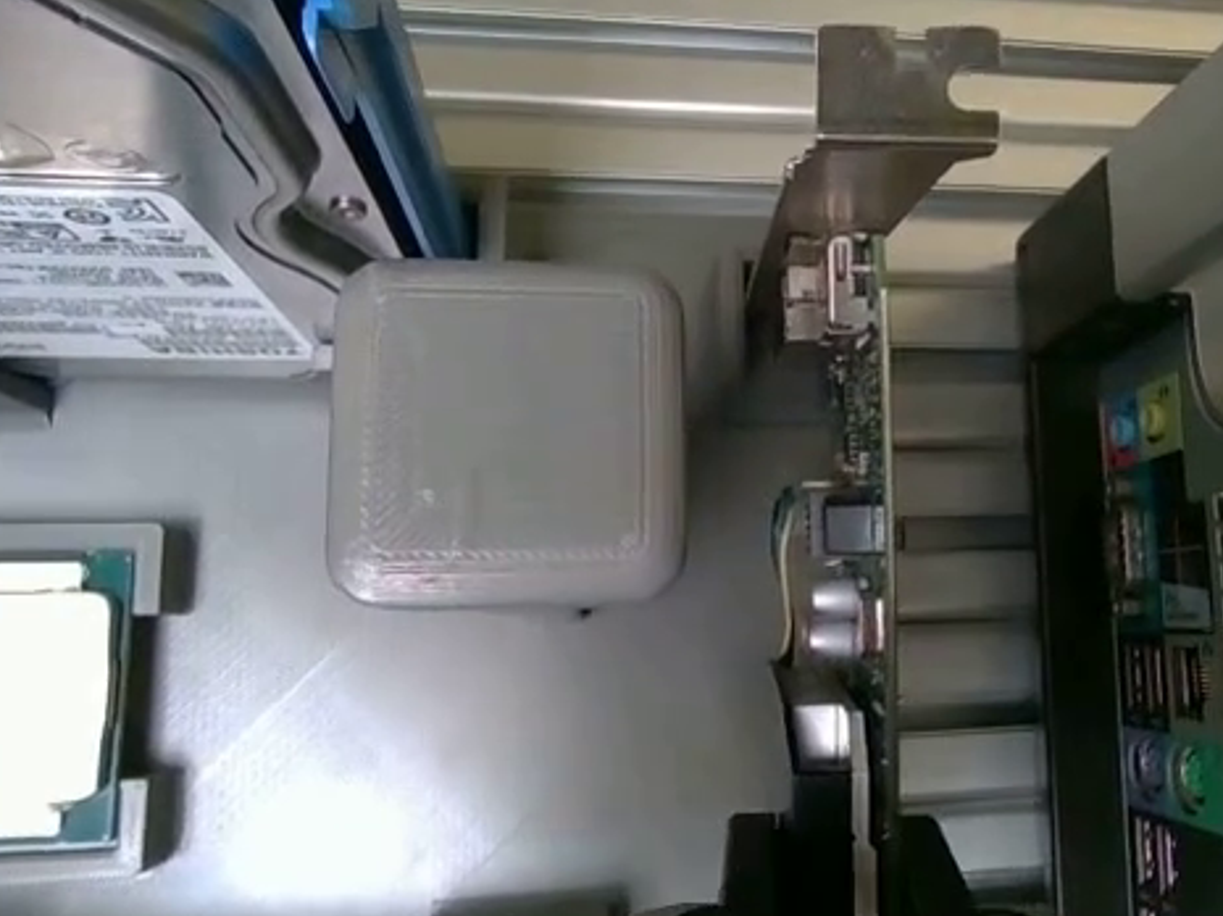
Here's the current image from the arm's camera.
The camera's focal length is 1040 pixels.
If the image were flipped vertically, which would be further left, the gpu or the white block near (503,427)? Answer: the white block
To put the gpu dead centre, is aiming the camera a bit more to the right the correct fix? Answer: yes
To move the hard drive toward the frame edge it is already nearest, should the wrist yaw left or right? Answer: right
After spinning the image half a turn, is the hard drive on the left-hand side? Answer: no
